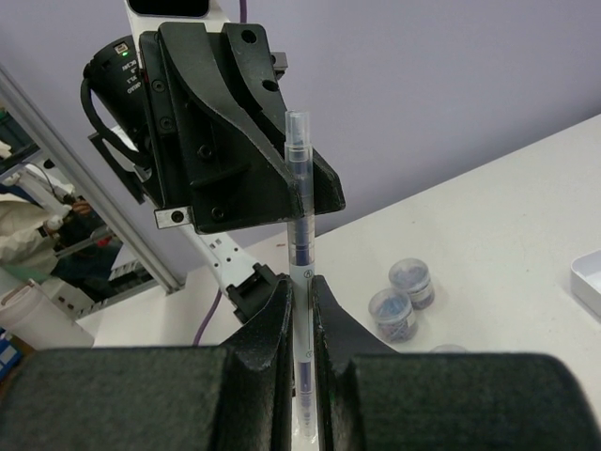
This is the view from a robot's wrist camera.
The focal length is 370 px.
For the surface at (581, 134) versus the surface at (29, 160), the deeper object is the surface at (29, 160).
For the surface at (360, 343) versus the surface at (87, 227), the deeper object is the surface at (87, 227).
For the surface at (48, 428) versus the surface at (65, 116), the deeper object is the surface at (65, 116).
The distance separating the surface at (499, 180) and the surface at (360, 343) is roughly 71.3cm.
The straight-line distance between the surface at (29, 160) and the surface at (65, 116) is 33.2cm.
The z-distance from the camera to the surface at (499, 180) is 69.2cm.
